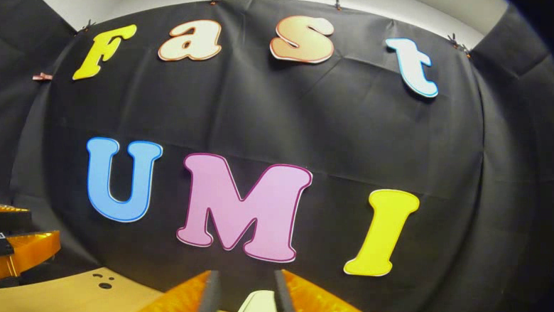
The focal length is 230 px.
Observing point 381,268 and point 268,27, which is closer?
point 381,268

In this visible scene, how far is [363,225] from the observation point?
20.9 centimetres

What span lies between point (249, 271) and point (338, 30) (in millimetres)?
347

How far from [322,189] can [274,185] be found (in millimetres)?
47

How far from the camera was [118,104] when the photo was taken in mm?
238

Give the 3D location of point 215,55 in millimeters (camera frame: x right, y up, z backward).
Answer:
(-70, 140, -245)

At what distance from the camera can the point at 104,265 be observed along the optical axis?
0.234 meters

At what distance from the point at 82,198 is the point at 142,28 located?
31.0 centimetres

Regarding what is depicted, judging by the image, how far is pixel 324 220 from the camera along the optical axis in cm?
21.3

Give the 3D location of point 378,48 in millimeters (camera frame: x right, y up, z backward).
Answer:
(133, 156, -240)

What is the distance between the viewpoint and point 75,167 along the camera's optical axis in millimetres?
228

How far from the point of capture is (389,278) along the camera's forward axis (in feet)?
0.661

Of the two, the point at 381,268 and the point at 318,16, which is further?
the point at 318,16

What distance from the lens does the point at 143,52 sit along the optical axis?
25.0cm

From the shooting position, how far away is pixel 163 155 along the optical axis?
22.8 centimetres

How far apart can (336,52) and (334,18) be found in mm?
76

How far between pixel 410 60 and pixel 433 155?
0.138m

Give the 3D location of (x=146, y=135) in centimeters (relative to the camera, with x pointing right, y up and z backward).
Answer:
(-14.9, 3.0, -23.1)

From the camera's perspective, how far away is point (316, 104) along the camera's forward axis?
22.9 centimetres

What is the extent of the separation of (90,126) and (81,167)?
0.222 ft
